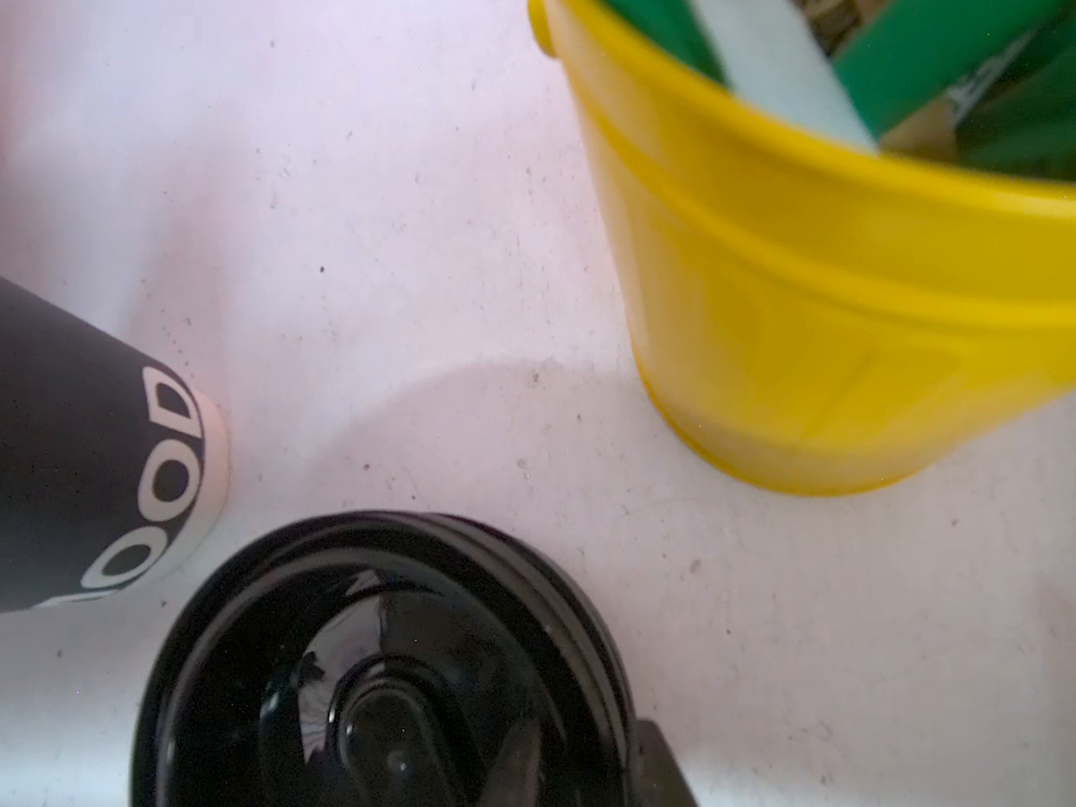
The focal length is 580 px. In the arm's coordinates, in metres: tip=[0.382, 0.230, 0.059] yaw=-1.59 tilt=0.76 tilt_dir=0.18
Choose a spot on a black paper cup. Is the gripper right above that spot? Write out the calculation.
Black paper cup: pixel (6, 461)
Going straight down, the gripper lands at: (584, 753)
Offset right in the image ~ -0.118 m
Offset up in the image ~ 0.048 m
Image right, in the arm's axes = (cos(yaw), sin(yaw)) = (cos(-1.59), sin(-1.59)) = (-0.019, -1.000)
Image up, in the arm's axes = (-sin(yaw), cos(yaw)) = (1.000, -0.019)
Move = offset right * image right + offset up * image up = -0.118 * (-0.019, -1.000) + 0.048 * (1.000, -0.019) = (0.050, 0.117) m
New position = tip + move = (0.382, 0.230) + (0.050, 0.117) = (0.432, 0.347) m
Length of the move = sqrt(0.050**2 + 0.117**2) = 0.127 m
Lined up (within 0.02 m)? 0.127 >= 0.02, so no
